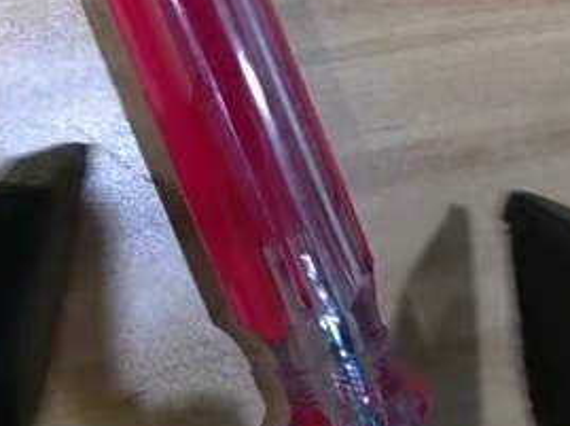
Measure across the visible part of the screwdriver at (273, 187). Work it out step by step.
Real size ≈ 2.0 cm
Edges: (192, 220), (336, 162)
Size in the image = √((336 - 192)² + (220 - 162)²) = 155 px
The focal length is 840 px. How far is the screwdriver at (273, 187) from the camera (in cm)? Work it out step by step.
Distance from the camera = focal length · real size / size in the image = 840 · 2.0 / 155 = 10.8 cm
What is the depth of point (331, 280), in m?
0.104
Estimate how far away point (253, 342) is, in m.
0.125
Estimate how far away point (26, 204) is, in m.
0.100
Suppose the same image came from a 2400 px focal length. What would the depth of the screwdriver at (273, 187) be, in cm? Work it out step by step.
Distance from the camera = focal length · real size / size in the image = 2400 · 2.0 / 155 = 31.0 cm
